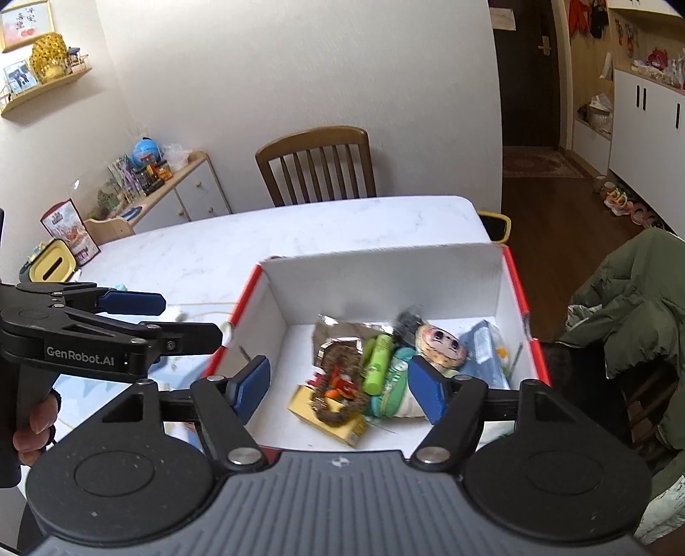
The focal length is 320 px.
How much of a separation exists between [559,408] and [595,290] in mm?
695

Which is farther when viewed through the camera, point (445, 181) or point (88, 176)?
point (445, 181)

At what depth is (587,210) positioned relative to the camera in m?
1.60

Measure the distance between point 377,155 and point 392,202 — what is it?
2.390 feet

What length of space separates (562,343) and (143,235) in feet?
3.86

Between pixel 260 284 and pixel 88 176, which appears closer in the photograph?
pixel 260 284

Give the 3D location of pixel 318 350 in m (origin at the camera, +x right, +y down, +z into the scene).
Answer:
(-0.021, 0.068, 0.334)

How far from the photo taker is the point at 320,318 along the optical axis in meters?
0.40

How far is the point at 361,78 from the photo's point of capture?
1.02m

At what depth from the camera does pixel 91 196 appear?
0.94m

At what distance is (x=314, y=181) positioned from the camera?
125.0cm

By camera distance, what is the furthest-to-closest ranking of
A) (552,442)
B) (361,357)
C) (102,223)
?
1. (102,223)
2. (361,357)
3. (552,442)

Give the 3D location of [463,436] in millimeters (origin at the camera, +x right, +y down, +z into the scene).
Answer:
(28, 34, 62)

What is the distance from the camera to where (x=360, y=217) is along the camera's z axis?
599mm

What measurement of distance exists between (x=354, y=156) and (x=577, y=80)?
232.8 cm

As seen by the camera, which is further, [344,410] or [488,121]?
[488,121]

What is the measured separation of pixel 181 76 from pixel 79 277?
0.94 m

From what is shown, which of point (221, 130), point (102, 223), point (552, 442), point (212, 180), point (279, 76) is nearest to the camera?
point (552, 442)

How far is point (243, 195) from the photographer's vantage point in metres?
1.44

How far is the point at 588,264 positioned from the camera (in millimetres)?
1290

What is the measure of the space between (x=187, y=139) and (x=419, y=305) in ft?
4.54

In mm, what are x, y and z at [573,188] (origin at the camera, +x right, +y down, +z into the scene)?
(1719, -713, 1810)

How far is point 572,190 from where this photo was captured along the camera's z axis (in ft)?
5.91
